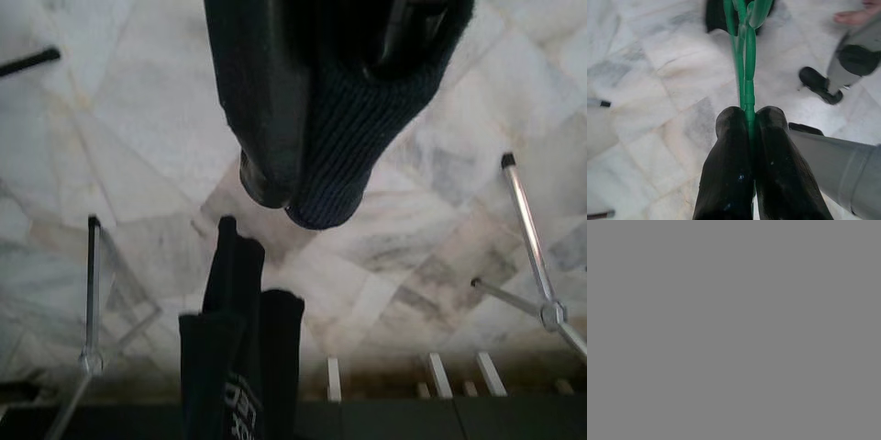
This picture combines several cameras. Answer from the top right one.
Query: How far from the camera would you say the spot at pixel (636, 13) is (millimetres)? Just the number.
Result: 766
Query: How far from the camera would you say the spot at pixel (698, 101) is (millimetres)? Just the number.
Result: 733
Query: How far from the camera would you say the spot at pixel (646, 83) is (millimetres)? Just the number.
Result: 737
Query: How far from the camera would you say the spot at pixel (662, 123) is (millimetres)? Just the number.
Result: 731
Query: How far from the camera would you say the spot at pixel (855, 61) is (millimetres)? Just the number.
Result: 397
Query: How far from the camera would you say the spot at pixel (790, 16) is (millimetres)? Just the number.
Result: 750
